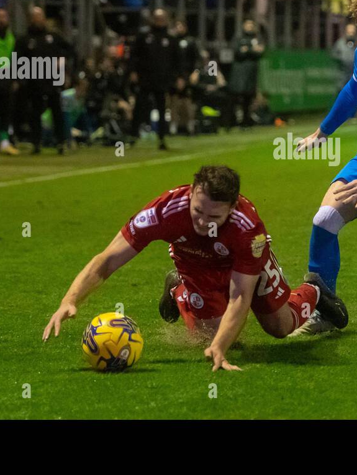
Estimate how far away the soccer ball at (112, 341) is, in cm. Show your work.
Edges: (82, 342), (143, 343)
True span ≈ 30.4 cm
Span in pixels = √((143 − 82)² + (343 − 342)²) = 61 px
Focal length ≈ 1240 px
Depth = focal length × true span ÷ span in pixels = 1240 × 30.4 ÷ 61 = 618.0 cm
